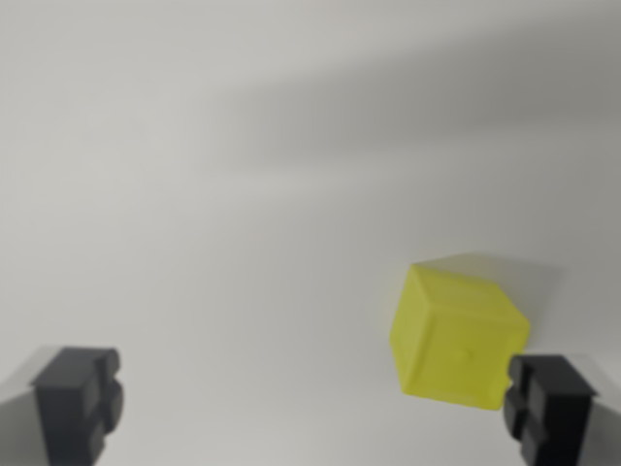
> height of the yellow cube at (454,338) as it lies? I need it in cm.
5.5 centimetres
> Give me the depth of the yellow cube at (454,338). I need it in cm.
24.9 centimetres
